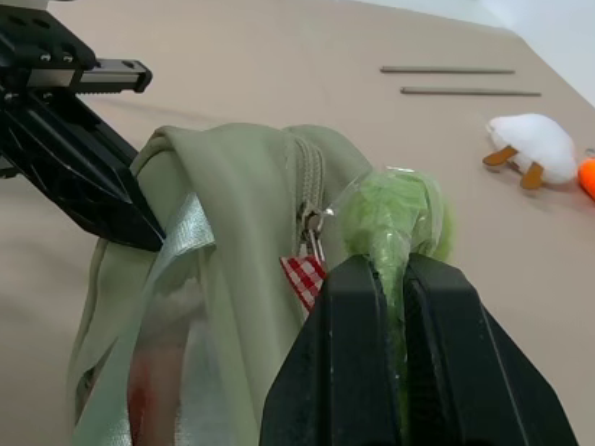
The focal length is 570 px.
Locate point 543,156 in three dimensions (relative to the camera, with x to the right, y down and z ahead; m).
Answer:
(0.214, -0.058, 0.481)

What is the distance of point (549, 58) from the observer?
28.38 inches

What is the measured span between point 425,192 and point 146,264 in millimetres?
122

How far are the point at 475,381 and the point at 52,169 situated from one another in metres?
0.171

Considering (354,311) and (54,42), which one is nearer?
(354,311)

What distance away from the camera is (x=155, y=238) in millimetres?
189

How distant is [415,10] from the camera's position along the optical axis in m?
0.782

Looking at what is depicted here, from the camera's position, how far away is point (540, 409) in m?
0.063

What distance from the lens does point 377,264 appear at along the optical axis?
89 mm

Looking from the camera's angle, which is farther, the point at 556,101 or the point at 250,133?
the point at 556,101

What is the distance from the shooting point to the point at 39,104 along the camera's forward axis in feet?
0.650

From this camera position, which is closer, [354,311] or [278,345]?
[354,311]

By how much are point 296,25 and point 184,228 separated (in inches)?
20.92

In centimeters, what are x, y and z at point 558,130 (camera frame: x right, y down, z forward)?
(23.8, -8.4, 50.5)

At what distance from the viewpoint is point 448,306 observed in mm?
73

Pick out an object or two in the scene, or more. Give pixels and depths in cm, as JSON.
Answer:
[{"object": "small red-and-white checked tag", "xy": [302, 276], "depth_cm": 12.1}]

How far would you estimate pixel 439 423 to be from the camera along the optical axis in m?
0.063
